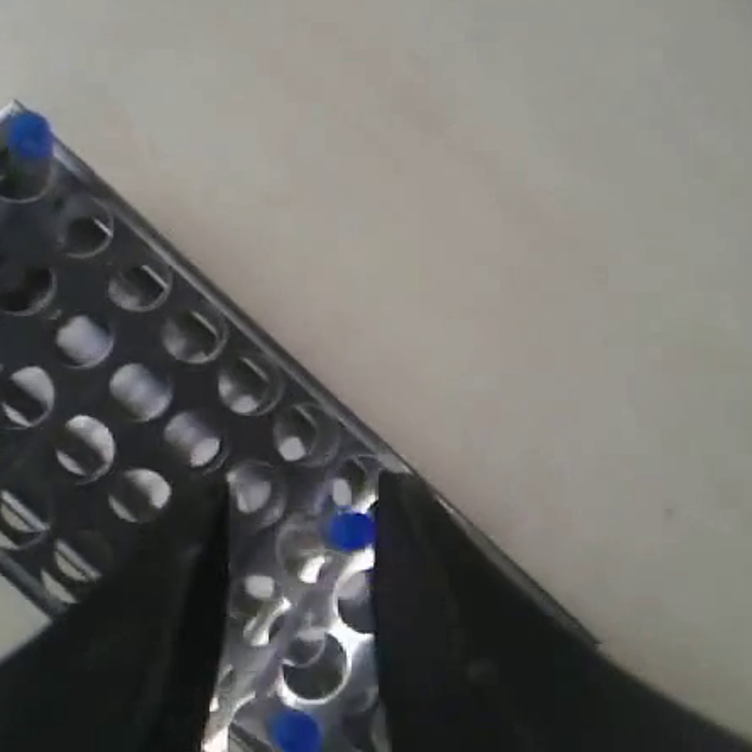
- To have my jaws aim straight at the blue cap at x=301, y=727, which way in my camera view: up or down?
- down
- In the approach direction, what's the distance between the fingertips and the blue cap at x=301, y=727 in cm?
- roughly 7.8 centimeters
